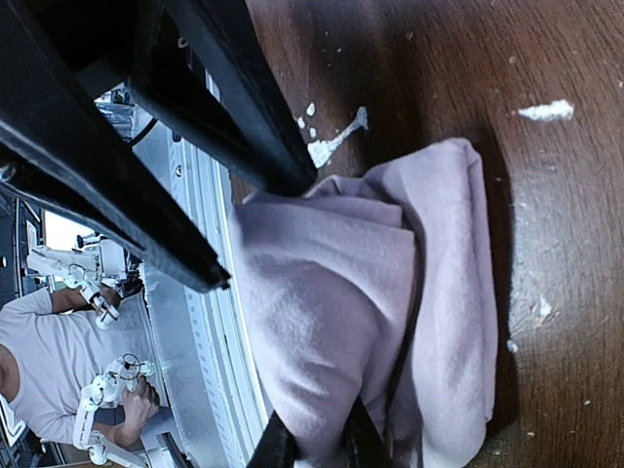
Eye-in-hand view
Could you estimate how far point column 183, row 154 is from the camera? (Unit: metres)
0.255 metres.

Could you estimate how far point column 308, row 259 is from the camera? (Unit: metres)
0.082 metres.

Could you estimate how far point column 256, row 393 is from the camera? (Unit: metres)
0.183 metres.

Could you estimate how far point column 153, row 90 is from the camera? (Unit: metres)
0.094 metres.

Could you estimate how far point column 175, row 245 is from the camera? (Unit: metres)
0.069 metres.

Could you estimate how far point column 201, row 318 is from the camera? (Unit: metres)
0.250 metres.

